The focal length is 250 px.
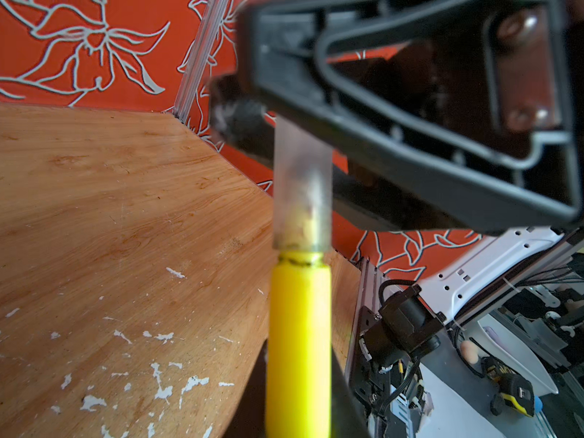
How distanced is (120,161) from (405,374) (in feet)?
2.157

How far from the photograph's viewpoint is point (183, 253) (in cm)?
39.4

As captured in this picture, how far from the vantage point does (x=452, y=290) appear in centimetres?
36.7

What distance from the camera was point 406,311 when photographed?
38.8cm

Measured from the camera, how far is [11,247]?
27.2 cm

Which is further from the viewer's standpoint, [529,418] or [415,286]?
[529,418]

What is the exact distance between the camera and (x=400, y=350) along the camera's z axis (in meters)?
0.407

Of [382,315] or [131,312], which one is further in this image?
[382,315]

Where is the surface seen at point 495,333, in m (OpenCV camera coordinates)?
(0.604, 0.318, 0.744)

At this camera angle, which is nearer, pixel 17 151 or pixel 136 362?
pixel 136 362

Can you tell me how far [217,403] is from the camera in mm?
276

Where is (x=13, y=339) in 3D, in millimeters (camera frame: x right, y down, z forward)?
(-252, 102, 225)

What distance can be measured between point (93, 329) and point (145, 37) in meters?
0.616

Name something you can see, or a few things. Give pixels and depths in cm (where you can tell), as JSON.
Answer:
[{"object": "clear cap", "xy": [302, 181]}, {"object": "table", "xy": [87, 212], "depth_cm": 35.2}, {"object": "yellow pen", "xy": [298, 341]}]

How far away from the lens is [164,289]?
0.335 m

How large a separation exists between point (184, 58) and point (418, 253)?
33.61 inches

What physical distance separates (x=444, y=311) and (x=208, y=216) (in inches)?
16.94

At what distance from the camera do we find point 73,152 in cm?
41.8
